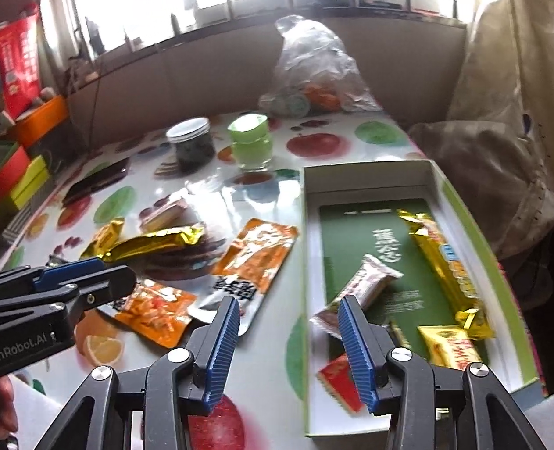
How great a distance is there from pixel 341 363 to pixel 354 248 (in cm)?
10.7

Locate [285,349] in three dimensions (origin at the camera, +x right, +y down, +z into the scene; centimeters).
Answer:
(0.6, 8.9, 17.8)

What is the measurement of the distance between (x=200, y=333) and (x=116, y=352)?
0.545ft

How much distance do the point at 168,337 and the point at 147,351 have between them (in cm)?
2.7

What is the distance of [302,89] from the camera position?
1.522 ft

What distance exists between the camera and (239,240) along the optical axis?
0.845ft

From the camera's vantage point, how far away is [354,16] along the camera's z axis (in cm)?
45.6

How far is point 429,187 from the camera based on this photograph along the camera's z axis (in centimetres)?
26.4

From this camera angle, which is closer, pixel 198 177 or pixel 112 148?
pixel 198 177

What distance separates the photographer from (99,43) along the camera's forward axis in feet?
1.619

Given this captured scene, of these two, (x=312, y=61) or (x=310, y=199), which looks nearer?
(x=310, y=199)

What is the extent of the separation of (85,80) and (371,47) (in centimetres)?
76.3

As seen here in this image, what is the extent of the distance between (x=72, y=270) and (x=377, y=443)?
231mm

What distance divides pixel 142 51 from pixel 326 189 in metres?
0.605

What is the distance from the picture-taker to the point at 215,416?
0.480 feet

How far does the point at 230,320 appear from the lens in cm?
10.2

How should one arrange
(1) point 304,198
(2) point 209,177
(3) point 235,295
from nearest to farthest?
(3) point 235,295 < (1) point 304,198 < (2) point 209,177

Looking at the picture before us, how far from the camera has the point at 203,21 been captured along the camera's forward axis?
19.44 inches

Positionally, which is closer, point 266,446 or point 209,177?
point 266,446

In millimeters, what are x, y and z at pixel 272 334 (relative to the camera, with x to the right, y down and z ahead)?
(-4, 81, 188)

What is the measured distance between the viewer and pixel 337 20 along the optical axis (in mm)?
467

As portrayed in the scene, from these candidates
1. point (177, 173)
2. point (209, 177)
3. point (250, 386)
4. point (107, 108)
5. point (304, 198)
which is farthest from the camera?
point (107, 108)

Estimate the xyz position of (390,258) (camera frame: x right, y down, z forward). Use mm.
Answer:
(97, 29, 215)
